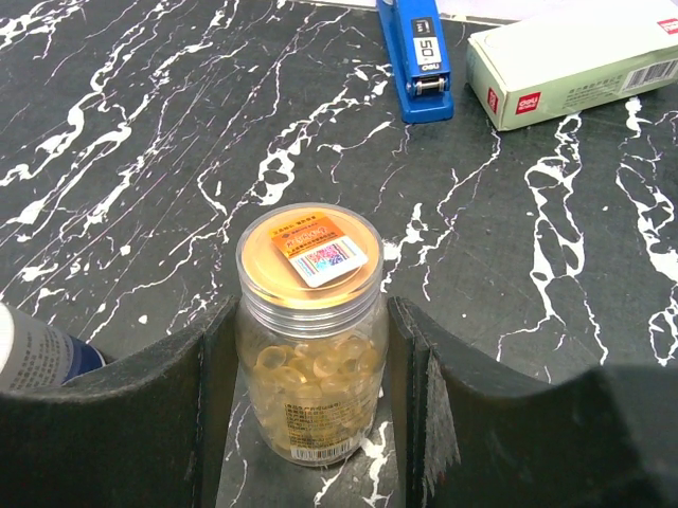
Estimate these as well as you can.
Would you need to slide right to line up with the blue stapler seen at 410,21? Return a boolean. -> True
how far do the fingers have to go forward to get to the box seen at 577,57
I need it in centimeters. -> 14.5
Which side of the fingers is the box seen at 577,57 on, and how far over? I need it in centimeters. Count right as positive. -> 14.2
In the direction the gripper is pointing, how far off is the blue stapler seen at 410,21? I need it in centimeters. -> 18.6
